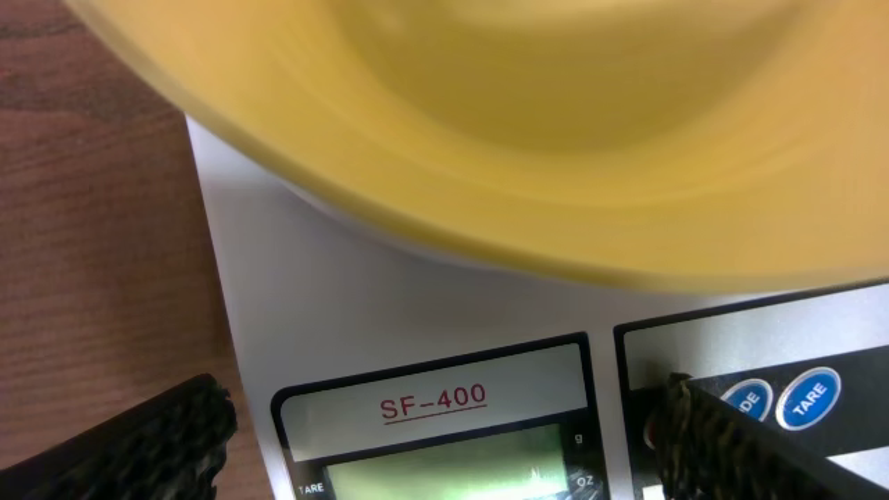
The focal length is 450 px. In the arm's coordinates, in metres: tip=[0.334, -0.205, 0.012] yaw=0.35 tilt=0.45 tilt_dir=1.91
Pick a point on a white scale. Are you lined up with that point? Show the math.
White scale: at (347, 307)
Going straight down, the gripper lands at: (442, 409)
Error right in the image ≈ -0.020 m
Error up in the image ≈ 0.022 m
Image right, in the arm's axes = (cos(yaw), sin(yaw)) = (cos(0.35), sin(0.35)) = (0.939, 0.343)
Image up, in the arm's axes = (-sin(yaw), cos(yaw)) = (-0.343, 0.939)
Move = error right * image right + error up * image up = -0.020 * (0.939, 0.343) + 0.022 * (-0.343, 0.939) = (-0.026, 0.014) m
Target = tip + move = (0.334, -0.205) + (-0.026, 0.014) = (0.308, -0.191) m
Length of the move = sqrt((-0.026)^2 + 0.014^2) = 0.030 m
Lined up (within 0.02 m)? 0.030 >= 0.02, so no
